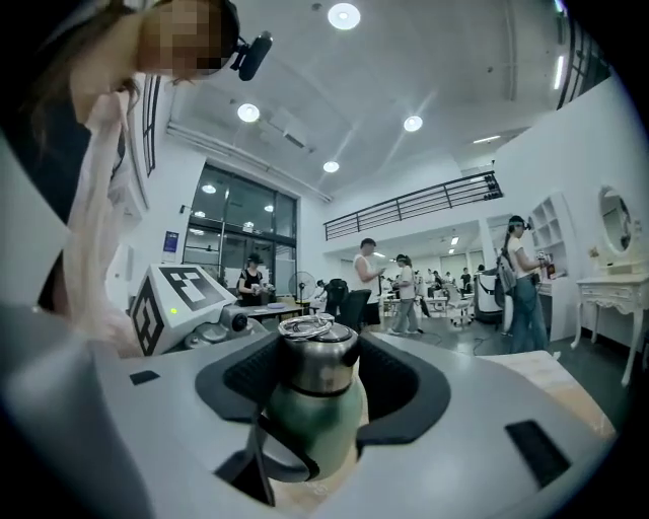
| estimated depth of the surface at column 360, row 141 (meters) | 4.11 |
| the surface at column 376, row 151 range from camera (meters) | 4.39 |
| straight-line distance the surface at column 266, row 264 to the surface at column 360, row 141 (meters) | 4.94 |
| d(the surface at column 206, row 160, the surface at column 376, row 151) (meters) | 5.46 |
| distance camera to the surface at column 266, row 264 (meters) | 4.62 |
